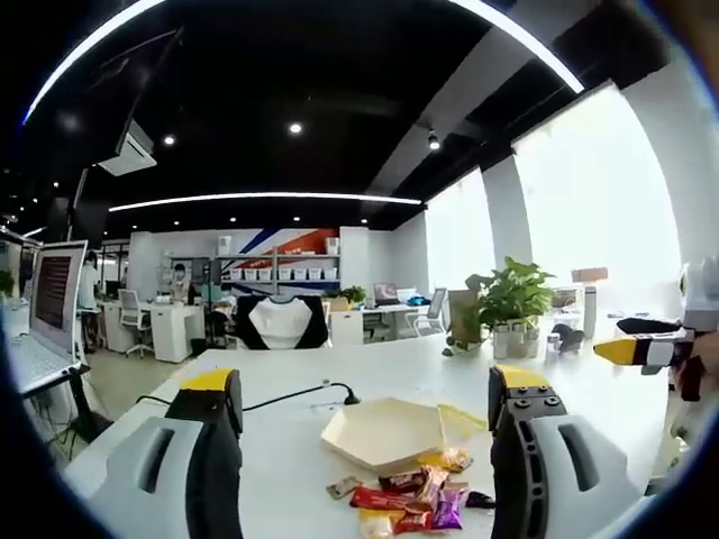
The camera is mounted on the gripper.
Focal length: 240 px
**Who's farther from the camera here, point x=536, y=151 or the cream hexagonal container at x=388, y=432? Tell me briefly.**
Point x=536, y=151 is the farther one.

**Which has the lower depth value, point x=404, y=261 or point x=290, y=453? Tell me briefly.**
Point x=290, y=453 is nearer the lens.

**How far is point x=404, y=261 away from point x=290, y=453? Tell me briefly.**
That's roughly 5.02 meters.

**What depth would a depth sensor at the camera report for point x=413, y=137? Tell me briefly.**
2.45 meters from the camera.

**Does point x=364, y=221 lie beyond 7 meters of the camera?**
no

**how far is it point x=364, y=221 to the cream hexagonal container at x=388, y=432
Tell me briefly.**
I get 5.42 meters.

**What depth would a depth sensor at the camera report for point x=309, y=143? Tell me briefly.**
The depth is 2.78 meters.

